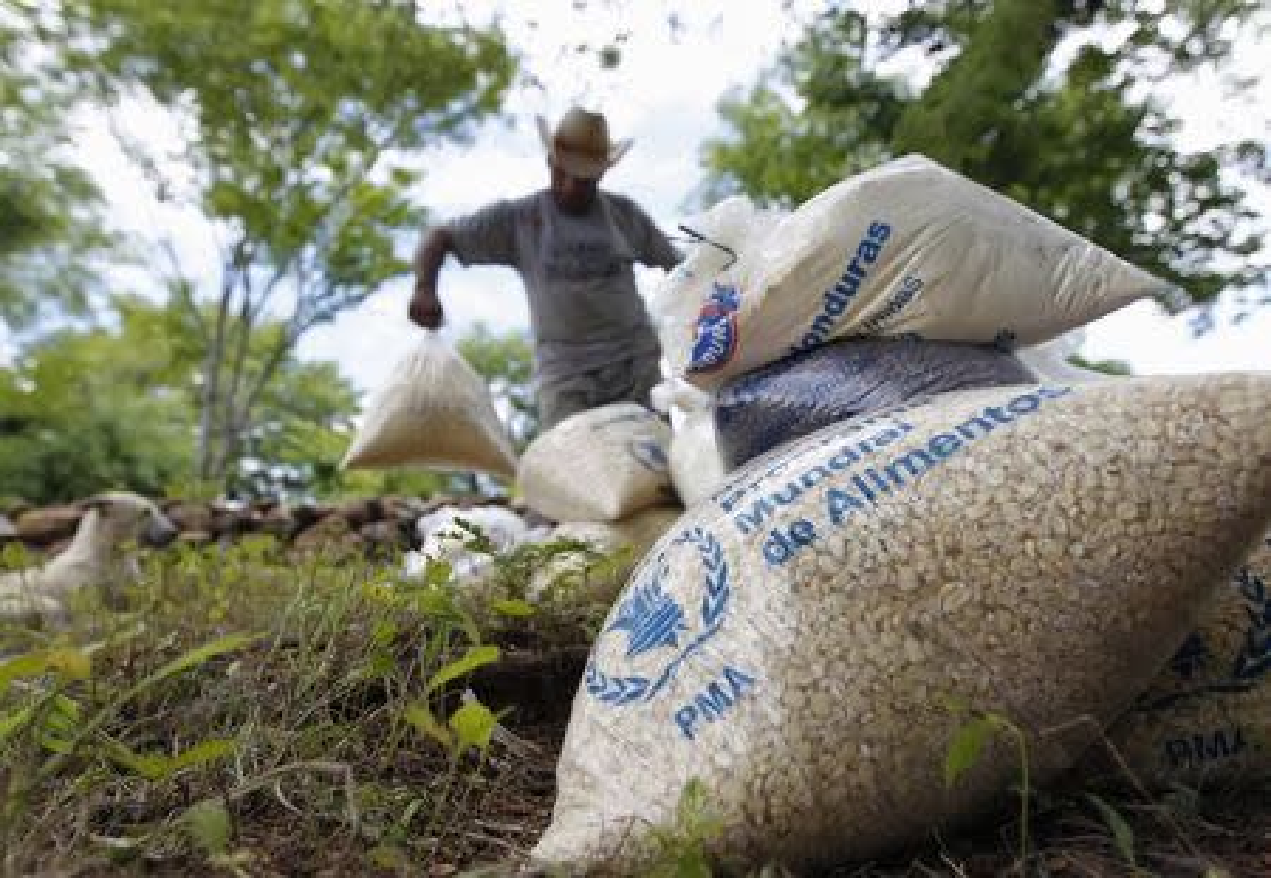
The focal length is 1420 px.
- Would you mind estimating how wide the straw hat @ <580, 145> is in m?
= 0.27
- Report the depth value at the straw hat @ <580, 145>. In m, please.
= 4.67
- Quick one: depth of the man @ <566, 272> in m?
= 4.77
